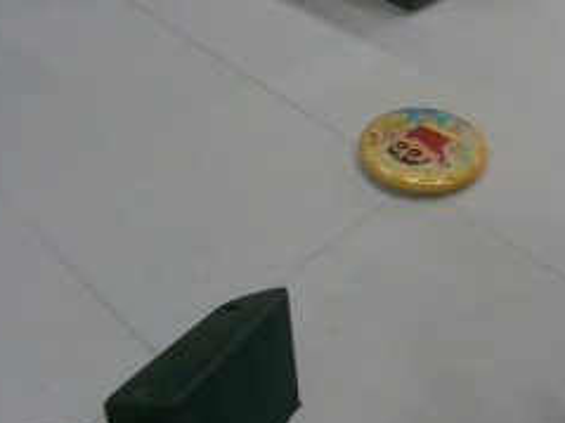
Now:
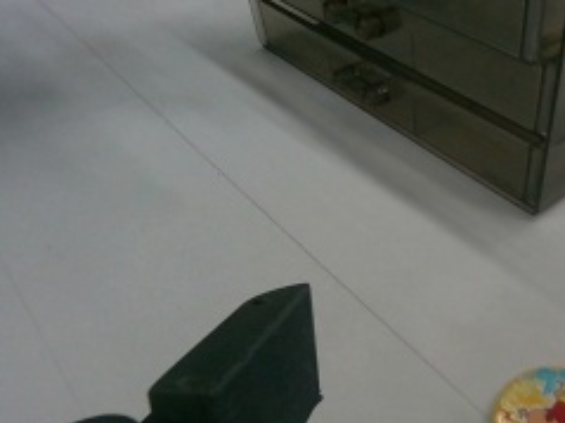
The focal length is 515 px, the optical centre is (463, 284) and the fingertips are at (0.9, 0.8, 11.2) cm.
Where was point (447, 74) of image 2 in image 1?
out of view
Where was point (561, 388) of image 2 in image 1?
[423, 118]
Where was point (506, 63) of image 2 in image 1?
out of view
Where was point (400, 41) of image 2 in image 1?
out of view
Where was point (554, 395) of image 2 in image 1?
[416, 122]
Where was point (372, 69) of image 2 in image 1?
out of view
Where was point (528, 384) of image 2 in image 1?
[395, 116]
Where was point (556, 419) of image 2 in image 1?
[416, 136]
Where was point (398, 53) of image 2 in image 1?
out of view
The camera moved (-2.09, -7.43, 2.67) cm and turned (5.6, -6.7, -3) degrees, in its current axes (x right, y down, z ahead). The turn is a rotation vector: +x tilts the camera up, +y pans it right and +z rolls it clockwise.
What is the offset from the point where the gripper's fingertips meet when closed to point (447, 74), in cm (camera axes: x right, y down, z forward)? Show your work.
Same point in image 1: out of view, so can't triangulate
Depth by eye ≈ 21.4 cm
Right of the camera = (x - centre x) × depth / focal length = (447 - 463) × 21.4 / 515 = -0.7 cm
Down from the camera = (y - centre y) × depth / focal length = (74 - 284) × 21.4 / 515 = -8.7 cm
From the fingertips = (right, down, depth) - fingertips = (-0.7, -8.7, 21.4) - (0.9, 0.8, 11.2) = (-1.6, -9.5, 10.2) cm
Would closing now pinch that exact spot? no
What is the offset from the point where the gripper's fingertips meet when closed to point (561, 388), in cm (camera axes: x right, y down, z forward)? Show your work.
Same point in image 1: (423, 118)
Lens distortion: small
Without the rotation = (423, 118) rotated by (-5.6, 6.7, 3) degrees = (491, 172)
Parallax in y = 172 - 388 = -216 px
Pixels from centre = 172 - 284 = -112 px
Depth = (focal length × move down - pixels from centre × move ahead) / parallax = (515 × (-7.43) - (-112) × 2.67) / (-216) = (-3826.45 - (-299.04)) / (-216) = -3527.41 / (-216) = 16.3 cm
Right of the camera = (x - centre x) × depth / focal length = (561 - 463) × 16.3 / 515 = 3.1 cm
Down from the camera = (y - centre y) × depth / focal length = (388 - 284) × 16.3 / 515 = 3.3 cm
From the fingertips = (right, down, depth) - fingertips = (3.1, 3.3, 16.3) - (0.9, 0.8, 11.2) = (2.2, 2.5, 5.1) cm
Would closing now pinch that exact spot? no
